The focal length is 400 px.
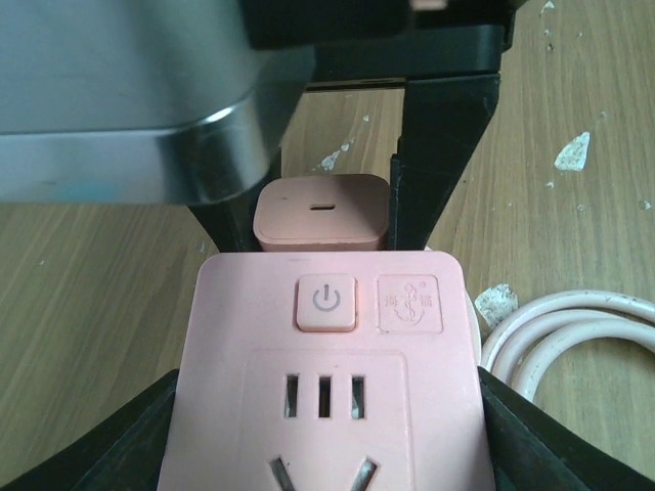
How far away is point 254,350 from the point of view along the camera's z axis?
0.080 metres

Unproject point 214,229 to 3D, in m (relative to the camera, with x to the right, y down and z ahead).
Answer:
(-0.033, -0.006, 0.118)

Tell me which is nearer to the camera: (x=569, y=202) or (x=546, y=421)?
(x=546, y=421)

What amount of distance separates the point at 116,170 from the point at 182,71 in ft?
0.048

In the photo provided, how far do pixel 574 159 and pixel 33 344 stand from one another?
0.288 meters

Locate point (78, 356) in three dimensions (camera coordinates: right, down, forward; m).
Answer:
(-0.120, 0.052, 0.193)

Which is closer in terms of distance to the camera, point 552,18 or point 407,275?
point 407,275

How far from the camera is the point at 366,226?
116 millimetres

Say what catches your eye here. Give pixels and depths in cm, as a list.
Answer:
- pink plug (321,213): 12.1 cm

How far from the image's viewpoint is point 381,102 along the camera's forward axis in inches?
9.28

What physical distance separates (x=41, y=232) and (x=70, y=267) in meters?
0.035

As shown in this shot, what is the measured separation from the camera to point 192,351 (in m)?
0.081

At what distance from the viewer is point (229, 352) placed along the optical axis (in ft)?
0.264

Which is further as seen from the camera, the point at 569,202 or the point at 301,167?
the point at 301,167

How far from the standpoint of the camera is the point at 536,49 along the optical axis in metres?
0.237

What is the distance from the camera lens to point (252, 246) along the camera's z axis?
125mm

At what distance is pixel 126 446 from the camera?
0.061m

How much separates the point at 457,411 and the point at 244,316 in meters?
0.045
